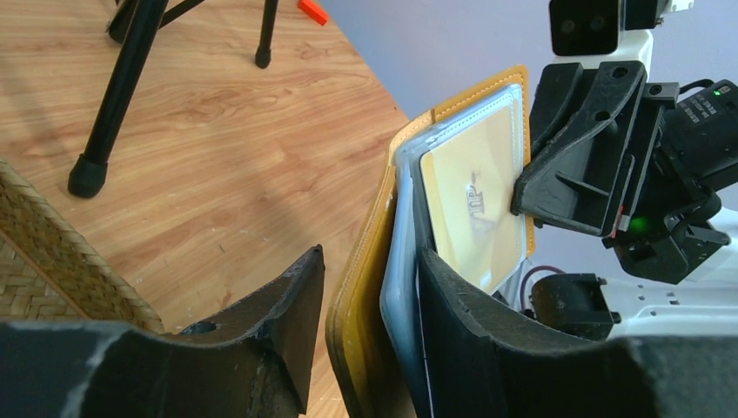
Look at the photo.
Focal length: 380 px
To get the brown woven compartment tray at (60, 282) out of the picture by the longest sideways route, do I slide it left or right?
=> right
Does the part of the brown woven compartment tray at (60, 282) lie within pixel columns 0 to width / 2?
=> yes
